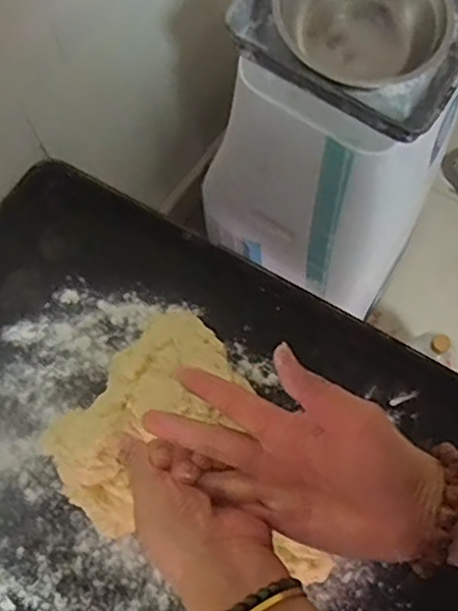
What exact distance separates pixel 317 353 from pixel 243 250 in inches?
22.23

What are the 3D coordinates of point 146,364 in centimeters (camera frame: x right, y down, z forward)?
(-7.2, 5.2, 58.6)

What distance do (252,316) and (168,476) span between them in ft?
0.948

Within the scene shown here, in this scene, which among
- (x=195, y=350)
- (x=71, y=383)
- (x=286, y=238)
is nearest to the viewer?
(x=195, y=350)

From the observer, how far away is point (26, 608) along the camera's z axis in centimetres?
58.0

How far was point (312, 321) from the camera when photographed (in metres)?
0.671

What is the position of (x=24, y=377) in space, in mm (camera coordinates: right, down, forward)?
(-197, 71, 657)

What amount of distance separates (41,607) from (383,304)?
1.121m

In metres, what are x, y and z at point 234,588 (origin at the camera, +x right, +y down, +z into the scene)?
(0.003, 0.161, 0.369)

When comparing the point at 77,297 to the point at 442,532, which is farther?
the point at 77,297

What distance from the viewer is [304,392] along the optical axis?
37.1 cm

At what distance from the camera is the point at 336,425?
0.371 metres

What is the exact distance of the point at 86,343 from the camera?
67.0cm

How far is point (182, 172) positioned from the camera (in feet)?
4.217

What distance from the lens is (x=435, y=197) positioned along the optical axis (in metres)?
1.627

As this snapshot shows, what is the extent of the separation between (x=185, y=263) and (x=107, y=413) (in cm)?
19.2

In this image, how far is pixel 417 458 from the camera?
0.370 meters

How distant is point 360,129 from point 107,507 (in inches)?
21.12

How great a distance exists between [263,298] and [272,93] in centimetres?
29.3

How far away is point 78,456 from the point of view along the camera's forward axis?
54.8 centimetres

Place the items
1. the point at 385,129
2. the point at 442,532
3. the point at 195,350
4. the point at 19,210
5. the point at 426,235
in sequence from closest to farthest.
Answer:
the point at 442,532 → the point at 195,350 → the point at 19,210 → the point at 385,129 → the point at 426,235

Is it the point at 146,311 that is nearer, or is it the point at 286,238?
the point at 146,311

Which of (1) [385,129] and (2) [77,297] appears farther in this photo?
(1) [385,129]
